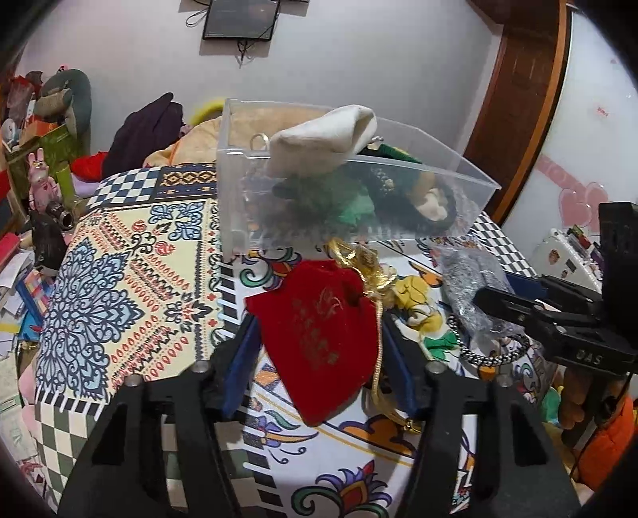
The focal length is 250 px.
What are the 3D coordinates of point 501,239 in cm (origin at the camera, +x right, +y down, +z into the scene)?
(25.4, -2.5, 27.4)

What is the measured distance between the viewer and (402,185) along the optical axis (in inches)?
6.19

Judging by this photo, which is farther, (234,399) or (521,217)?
(521,217)

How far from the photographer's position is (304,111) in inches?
9.31

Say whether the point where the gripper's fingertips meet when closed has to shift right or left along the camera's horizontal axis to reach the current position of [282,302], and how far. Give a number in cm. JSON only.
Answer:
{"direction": "left", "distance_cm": 1.8}

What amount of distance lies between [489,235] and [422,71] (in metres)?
1.842

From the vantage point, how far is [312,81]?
4.149ft

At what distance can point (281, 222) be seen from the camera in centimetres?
15.1

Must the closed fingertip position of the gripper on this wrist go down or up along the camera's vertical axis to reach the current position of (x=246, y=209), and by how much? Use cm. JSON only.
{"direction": "up", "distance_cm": 6.2}

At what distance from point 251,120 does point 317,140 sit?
0.555 feet

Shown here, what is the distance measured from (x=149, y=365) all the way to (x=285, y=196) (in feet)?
0.393

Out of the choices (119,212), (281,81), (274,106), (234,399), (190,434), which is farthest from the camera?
(281,81)

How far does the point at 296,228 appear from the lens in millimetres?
159

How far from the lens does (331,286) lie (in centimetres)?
10.5

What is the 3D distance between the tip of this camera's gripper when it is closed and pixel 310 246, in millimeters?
66

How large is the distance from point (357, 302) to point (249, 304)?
0.056 metres

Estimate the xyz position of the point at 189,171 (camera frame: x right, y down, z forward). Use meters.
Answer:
(-0.141, -0.093, 0.228)

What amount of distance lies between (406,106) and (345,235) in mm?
1906

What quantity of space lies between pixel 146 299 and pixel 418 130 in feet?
1.167

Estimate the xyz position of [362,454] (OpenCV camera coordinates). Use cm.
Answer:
(2.0, 9.3, 8.7)

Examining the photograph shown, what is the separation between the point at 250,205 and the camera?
13.1 cm

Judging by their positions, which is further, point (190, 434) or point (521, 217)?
point (521, 217)

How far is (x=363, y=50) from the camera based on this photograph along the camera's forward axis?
1.166 m

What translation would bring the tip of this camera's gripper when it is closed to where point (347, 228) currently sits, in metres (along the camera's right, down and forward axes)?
(0.020, -0.056, 0.045)

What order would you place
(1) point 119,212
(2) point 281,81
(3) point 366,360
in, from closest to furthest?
(3) point 366,360 < (1) point 119,212 < (2) point 281,81

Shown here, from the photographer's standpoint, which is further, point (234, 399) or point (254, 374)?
point (254, 374)

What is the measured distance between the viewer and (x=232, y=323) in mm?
125
